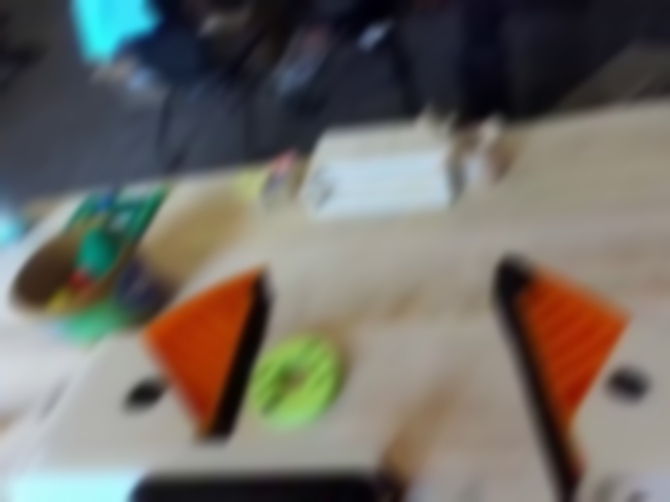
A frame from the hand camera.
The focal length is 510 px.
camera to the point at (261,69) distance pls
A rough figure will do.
Approx. 3013 millimetres
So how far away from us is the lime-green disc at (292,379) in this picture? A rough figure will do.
Approx. 515 millimetres
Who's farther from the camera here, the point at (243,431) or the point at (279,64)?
The point at (279,64)
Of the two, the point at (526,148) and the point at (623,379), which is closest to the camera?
The point at (623,379)
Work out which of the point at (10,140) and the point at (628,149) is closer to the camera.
The point at (628,149)
